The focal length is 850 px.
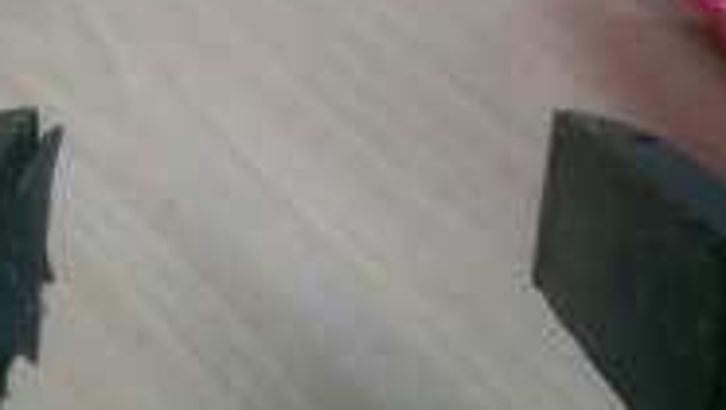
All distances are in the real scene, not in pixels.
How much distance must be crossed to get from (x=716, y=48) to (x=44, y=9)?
137 millimetres

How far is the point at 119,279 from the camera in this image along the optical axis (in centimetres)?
14.7

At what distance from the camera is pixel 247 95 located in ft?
0.55

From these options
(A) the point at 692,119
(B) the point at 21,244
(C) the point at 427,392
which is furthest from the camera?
(A) the point at 692,119

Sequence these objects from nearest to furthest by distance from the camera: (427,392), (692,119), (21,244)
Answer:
(21,244), (427,392), (692,119)

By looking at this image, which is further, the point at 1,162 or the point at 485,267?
the point at 485,267

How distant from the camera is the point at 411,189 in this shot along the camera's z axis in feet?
0.52

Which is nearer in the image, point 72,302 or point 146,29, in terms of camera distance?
point 72,302

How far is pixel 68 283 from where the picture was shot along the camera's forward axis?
0.479ft

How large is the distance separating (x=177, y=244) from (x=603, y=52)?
0.09m

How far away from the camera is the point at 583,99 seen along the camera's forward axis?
0.17 meters

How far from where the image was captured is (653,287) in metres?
0.08

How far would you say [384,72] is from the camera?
170 millimetres

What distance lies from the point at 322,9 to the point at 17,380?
0.310ft

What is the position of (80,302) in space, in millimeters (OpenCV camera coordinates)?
(-49, 17, 144)

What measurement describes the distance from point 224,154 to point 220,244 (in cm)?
1.9

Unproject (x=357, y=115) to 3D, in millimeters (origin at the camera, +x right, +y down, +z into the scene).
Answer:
(-2, -17, 165)

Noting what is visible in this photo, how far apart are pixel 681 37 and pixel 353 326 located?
0.09m

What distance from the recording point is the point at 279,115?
0.16m

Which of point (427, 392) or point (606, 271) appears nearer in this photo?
point (606, 271)

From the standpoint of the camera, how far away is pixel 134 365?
0.14 meters

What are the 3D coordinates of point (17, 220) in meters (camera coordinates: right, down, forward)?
(-0.034, 0.002, 0.081)

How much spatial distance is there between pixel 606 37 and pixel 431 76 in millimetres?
36
